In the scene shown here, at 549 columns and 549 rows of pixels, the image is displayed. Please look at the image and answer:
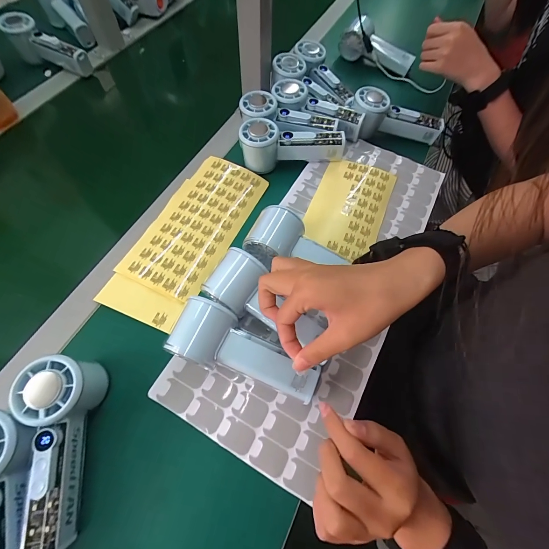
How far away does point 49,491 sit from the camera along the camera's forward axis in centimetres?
22.9

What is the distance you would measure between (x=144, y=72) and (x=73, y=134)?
216 mm

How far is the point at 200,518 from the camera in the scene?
1.066 ft

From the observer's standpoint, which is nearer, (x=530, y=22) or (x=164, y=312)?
(x=164, y=312)

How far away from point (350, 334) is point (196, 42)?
2.816 ft

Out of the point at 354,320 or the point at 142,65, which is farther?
the point at 142,65

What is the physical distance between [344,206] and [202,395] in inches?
11.81

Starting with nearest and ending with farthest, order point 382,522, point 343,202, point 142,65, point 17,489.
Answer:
point 382,522
point 17,489
point 343,202
point 142,65

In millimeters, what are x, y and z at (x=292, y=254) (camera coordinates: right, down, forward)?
(21, -23, 318)

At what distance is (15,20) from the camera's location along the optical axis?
0.496 m

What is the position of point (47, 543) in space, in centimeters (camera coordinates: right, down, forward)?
(-18.0, 21.3, 22.0)

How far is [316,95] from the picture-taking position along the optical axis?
469mm

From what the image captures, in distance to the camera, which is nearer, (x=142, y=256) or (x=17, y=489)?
(x=17, y=489)

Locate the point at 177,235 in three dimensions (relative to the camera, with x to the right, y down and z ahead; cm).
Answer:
(-13.0, -5.3, 37.1)

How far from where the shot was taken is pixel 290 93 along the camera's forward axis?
0.442m

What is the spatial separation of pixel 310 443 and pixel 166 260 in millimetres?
266

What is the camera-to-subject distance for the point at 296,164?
43.7cm

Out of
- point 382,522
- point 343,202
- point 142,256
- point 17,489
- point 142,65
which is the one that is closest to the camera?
point 382,522

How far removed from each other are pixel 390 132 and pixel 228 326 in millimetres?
427

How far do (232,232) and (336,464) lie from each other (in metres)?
0.288

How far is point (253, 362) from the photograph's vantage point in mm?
276

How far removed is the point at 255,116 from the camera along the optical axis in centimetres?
41.0

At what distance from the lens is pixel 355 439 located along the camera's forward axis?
0.212 metres
